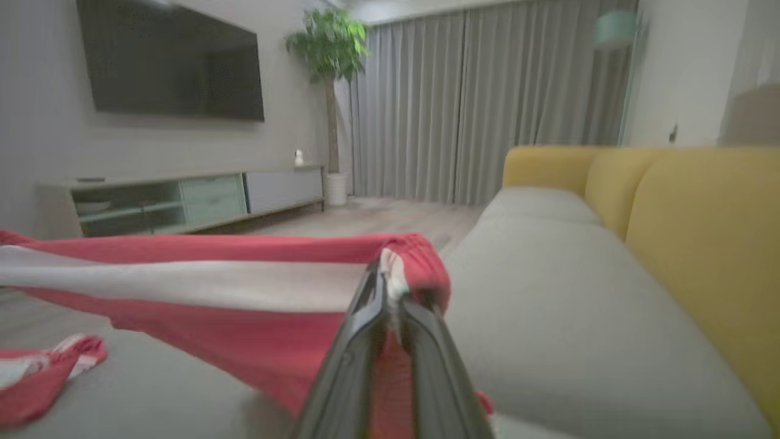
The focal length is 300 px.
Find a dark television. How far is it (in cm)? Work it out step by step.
Location: (172, 58)
Endpoints: (85, 53), (258, 63)
Size in pixels = sqrt((258 - 85)^2 + (63 - 53)^2) = 173 px
Real size: about 117.7 cm
Distance = focal length * real size / size in pixels = 300 * 117.7 / 173 = 204.1 cm
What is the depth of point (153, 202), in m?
1.790
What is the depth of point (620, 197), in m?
1.277
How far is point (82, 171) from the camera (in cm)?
165.7
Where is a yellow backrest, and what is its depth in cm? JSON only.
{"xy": [702, 238], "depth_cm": 64.6}
